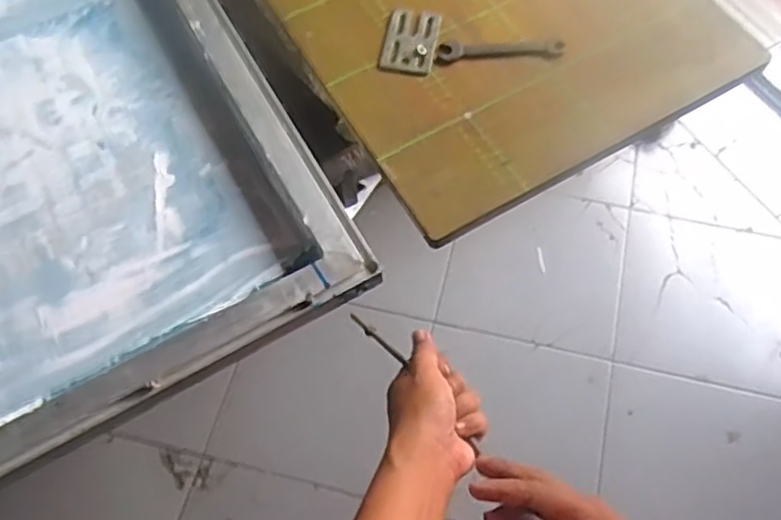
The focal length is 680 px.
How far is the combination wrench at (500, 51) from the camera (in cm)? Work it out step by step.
Edges: (436, 52), (564, 51)
True size parallel to the image plane ≈ 12.7 cm
Apparent size = √((564 − 436)² + (52 − 51)²) = 128 px
Depth = focal length × true size ÷ apparent size = 680 × 12.7 ÷ 128 = 67.5 cm
